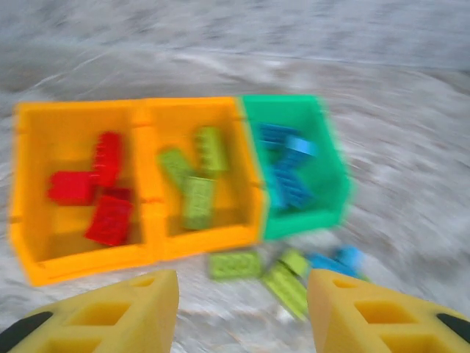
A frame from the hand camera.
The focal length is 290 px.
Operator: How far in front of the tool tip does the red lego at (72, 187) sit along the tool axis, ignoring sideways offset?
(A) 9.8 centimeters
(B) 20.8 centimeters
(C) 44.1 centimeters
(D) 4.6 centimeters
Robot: B
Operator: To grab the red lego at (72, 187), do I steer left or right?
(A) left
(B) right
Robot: A
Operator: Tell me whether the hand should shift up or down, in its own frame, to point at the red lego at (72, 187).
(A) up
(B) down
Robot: B
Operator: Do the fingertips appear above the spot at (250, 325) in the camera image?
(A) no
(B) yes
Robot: B
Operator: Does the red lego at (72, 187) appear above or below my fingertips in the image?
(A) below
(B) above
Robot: B
